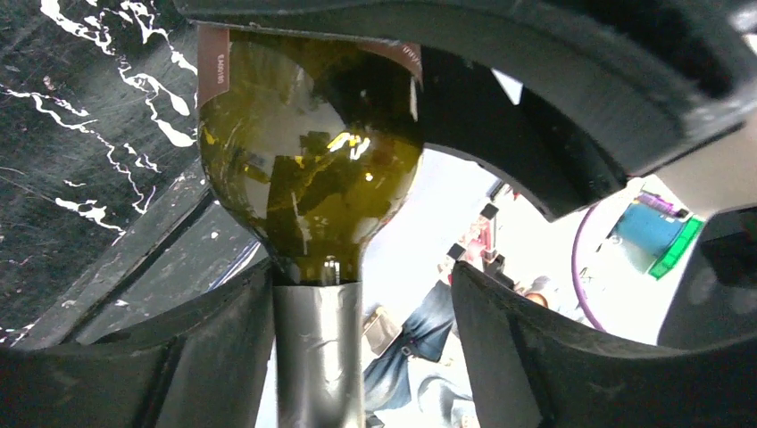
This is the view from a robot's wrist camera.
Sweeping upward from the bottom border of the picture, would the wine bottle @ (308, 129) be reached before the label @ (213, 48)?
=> Yes
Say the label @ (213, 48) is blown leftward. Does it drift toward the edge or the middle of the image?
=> The edge
